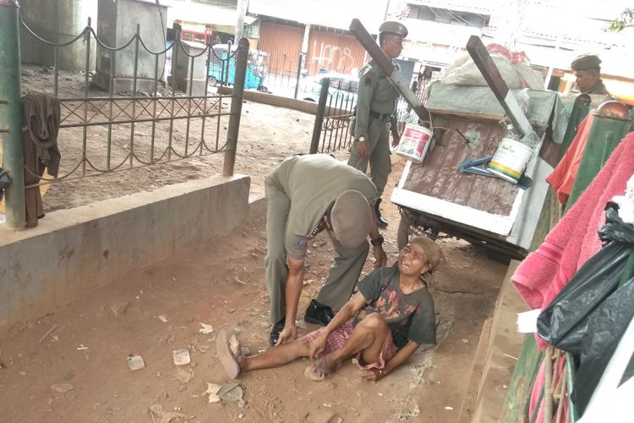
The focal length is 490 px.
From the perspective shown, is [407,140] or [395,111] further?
[395,111]

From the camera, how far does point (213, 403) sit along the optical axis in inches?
104

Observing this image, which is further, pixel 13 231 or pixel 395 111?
pixel 395 111

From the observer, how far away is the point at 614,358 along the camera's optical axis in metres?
0.84

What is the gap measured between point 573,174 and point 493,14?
21.2 metres

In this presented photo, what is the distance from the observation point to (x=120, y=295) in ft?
11.0

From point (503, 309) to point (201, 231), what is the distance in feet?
8.22

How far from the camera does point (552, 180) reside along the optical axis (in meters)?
2.44

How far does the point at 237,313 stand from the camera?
3545 mm

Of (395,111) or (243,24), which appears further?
(243,24)

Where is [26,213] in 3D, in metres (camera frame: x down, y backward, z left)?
(0.01, -2.80, 1.67)

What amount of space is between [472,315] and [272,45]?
22912 millimetres

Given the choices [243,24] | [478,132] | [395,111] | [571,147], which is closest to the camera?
[571,147]

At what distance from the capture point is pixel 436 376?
2.90 metres

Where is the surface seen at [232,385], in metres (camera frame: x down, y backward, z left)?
(0.99, -2.77, 0.49)

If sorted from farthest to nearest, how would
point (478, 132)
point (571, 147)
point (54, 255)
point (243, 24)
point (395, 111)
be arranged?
point (243, 24) → point (395, 111) → point (478, 132) → point (54, 255) → point (571, 147)

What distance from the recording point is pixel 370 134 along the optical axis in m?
4.82

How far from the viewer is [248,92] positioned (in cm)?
1151

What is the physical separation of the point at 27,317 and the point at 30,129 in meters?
1.10

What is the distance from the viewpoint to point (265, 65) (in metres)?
17.7

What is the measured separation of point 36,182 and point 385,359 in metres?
2.32

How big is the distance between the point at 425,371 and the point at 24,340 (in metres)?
2.36

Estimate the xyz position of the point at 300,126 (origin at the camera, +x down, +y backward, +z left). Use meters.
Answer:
(-1.63, -9.32, 0.32)
